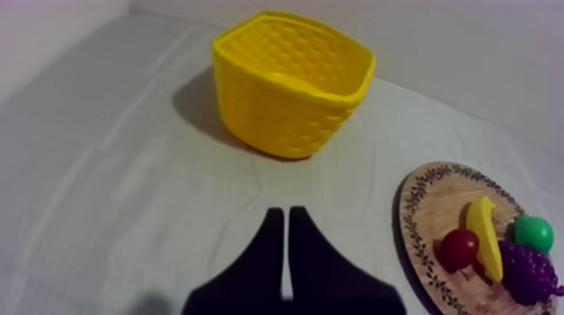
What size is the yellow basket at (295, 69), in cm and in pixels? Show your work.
Physical size: about 17.6 cm
Opposite edges: (213, 48), (348, 115)
Size in pixels = sqrt((348 - 213)^2 + (115 - 48)^2) = 151 px
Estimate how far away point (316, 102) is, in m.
0.34
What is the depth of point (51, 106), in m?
0.38
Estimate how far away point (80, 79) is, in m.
0.43
